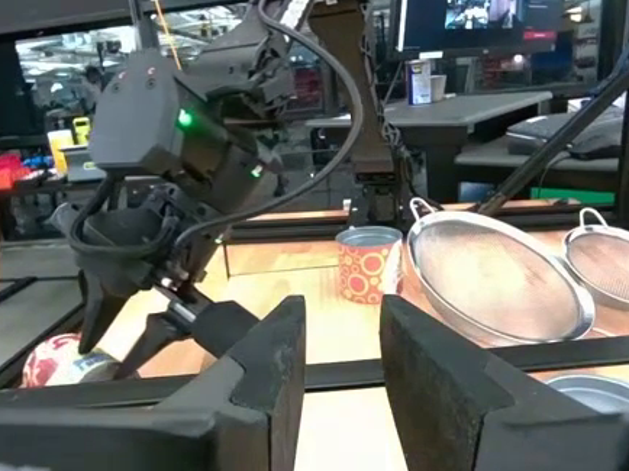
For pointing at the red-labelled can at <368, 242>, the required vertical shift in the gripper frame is down.
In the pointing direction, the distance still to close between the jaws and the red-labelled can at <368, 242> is 32.8 cm.
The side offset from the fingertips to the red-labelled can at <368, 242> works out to 5.8 cm to the right.
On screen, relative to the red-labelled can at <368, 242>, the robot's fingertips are lower.
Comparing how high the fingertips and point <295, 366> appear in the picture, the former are higher.
